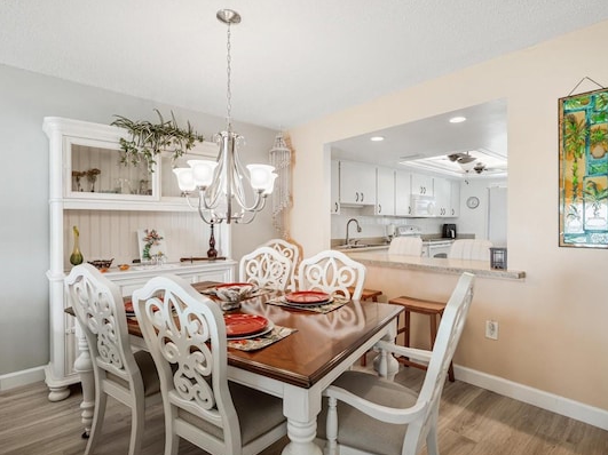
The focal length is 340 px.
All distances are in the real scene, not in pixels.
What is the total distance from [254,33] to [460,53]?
1.42 metres

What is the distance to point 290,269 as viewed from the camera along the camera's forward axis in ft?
8.77

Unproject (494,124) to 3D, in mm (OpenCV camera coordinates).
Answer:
(1717, -937, 3015)

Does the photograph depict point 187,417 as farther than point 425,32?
No

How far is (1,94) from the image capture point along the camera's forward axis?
2523 millimetres

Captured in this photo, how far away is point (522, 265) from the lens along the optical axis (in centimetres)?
233

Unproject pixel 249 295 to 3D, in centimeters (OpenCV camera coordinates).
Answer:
(-34, 43, 213)

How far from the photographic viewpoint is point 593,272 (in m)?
2.04

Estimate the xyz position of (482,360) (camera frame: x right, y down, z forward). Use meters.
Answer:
(1.35, 1.01, 2.56)

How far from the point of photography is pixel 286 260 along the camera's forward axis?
265 centimetres

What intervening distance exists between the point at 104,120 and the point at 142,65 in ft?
2.45

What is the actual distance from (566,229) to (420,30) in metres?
1.55

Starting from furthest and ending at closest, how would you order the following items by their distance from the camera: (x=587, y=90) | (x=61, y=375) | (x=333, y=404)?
(x=61, y=375) > (x=587, y=90) > (x=333, y=404)

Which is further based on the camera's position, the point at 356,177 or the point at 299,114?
the point at 356,177

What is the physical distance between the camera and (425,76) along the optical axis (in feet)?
8.83

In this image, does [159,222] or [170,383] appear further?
[159,222]

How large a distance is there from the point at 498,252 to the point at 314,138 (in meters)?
2.24

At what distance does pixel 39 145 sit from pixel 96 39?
108 cm

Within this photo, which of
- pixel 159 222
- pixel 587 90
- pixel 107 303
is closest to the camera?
pixel 107 303

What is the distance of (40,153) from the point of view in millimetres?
2693

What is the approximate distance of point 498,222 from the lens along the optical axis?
7.06m

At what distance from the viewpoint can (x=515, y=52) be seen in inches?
90.3

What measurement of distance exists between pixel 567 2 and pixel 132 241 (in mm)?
3551
